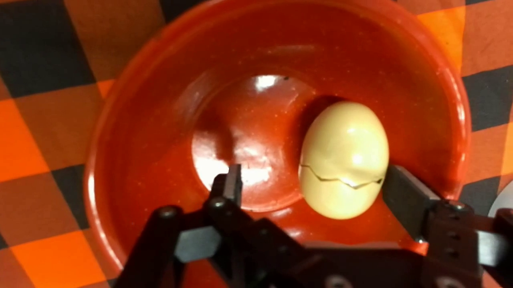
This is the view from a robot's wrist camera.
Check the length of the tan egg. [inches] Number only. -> 2.4
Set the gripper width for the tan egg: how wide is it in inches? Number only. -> 1.7
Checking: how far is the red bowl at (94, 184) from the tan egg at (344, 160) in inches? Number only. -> 4.4
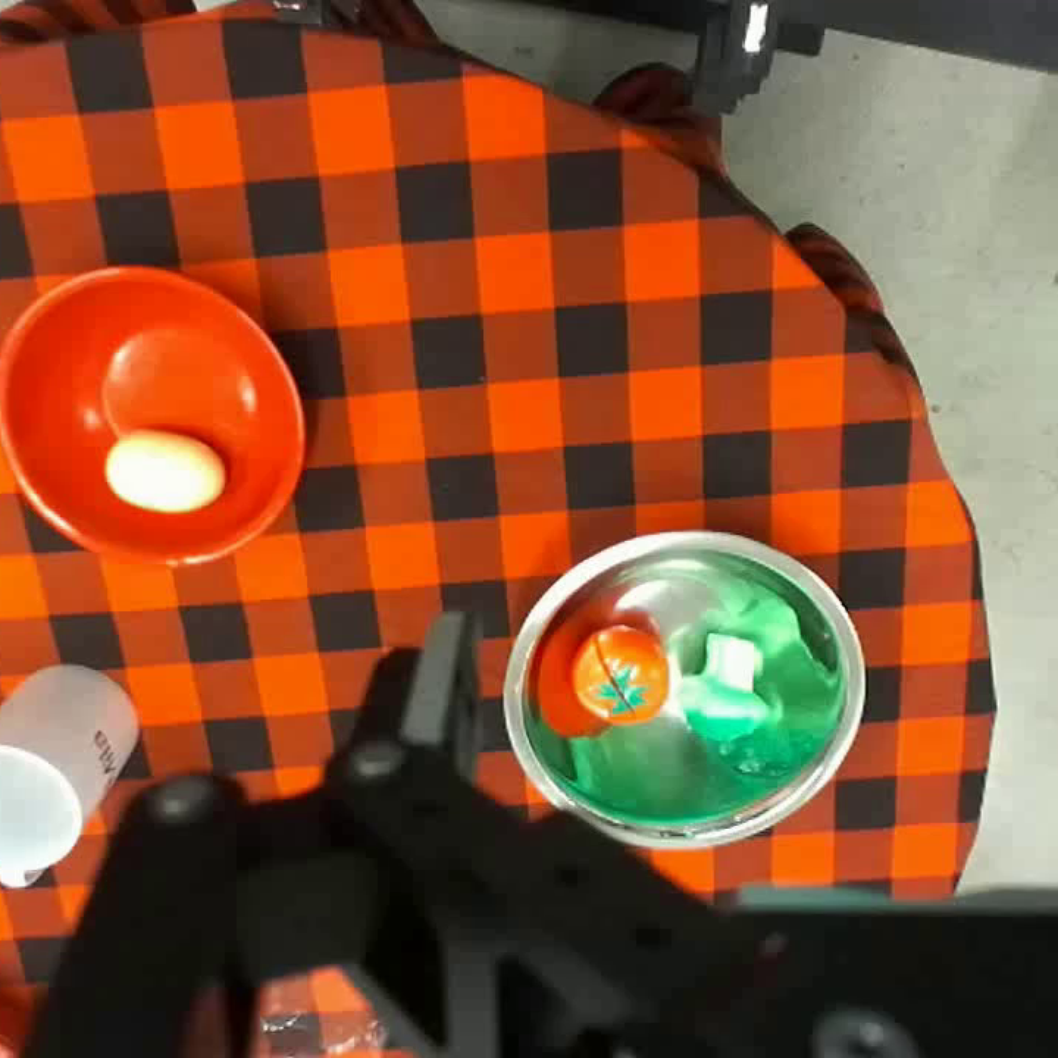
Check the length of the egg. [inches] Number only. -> 2.5
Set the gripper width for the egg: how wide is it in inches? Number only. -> 1.8
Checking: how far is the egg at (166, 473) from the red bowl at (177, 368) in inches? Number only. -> 2.6
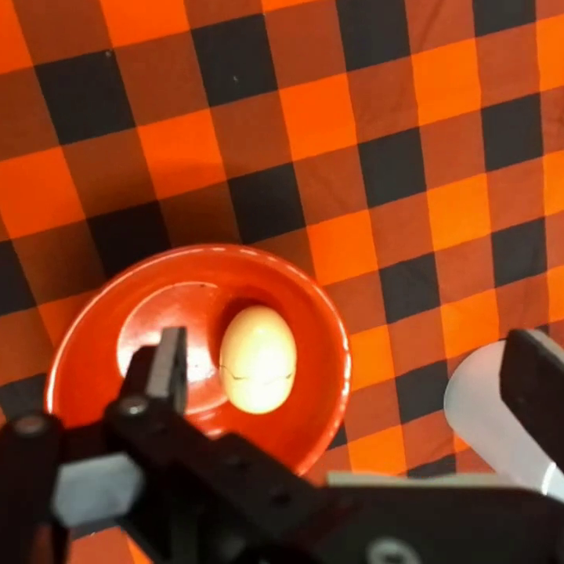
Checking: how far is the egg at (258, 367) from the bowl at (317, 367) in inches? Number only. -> 1.6
